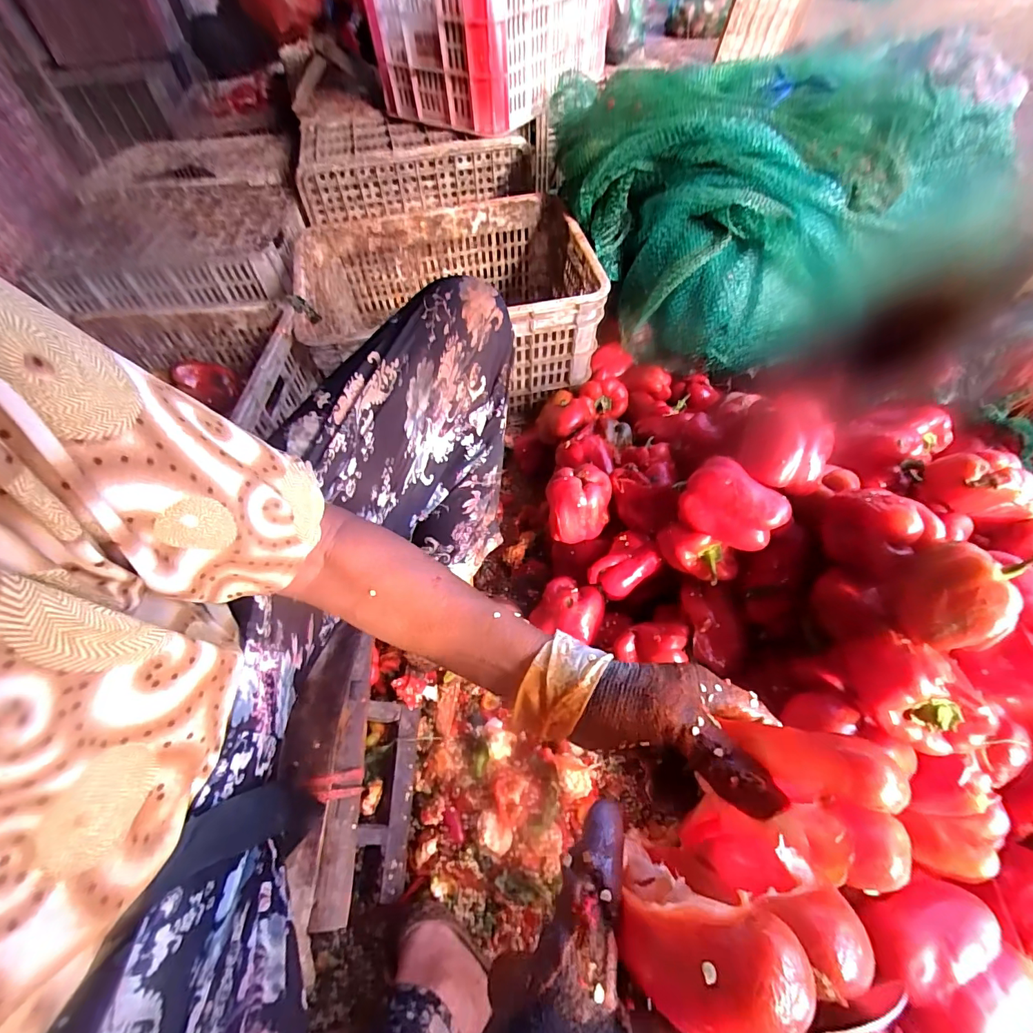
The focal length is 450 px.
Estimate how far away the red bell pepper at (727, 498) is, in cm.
51.8
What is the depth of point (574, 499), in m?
0.617
